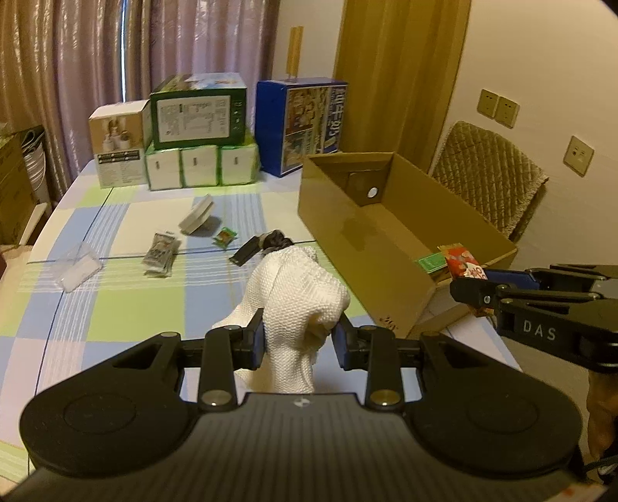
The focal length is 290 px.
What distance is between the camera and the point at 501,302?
0.129m

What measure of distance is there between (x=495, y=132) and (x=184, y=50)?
4.762 ft

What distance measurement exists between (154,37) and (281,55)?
2.238 feet

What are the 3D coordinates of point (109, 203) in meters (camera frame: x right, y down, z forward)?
(-0.425, -0.092, 0.532)

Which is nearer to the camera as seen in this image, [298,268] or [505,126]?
[298,268]

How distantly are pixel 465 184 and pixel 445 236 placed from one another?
0.508 metres

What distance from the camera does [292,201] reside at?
613mm

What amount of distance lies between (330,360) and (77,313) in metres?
0.368

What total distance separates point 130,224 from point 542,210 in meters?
1.071

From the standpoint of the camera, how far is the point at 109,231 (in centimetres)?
46.9

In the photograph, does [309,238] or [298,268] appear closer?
[298,268]

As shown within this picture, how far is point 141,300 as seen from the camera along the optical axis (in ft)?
1.210

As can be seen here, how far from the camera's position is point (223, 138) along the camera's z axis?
0.568 m

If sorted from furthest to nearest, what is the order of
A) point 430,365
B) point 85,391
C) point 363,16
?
point 363,16 → point 430,365 → point 85,391

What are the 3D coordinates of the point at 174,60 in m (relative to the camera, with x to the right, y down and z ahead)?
(-0.660, -0.965, 1.175)

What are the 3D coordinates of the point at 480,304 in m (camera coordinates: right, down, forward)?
(0.119, 0.039, 0.162)

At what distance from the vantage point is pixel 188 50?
3.775ft

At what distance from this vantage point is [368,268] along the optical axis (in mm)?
378

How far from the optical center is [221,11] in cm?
108.4

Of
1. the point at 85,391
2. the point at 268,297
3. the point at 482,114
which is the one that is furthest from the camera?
the point at 482,114

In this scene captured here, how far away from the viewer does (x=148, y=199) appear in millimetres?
561

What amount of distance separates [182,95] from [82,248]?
13.83 inches

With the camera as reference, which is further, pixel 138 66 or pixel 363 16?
pixel 138 66
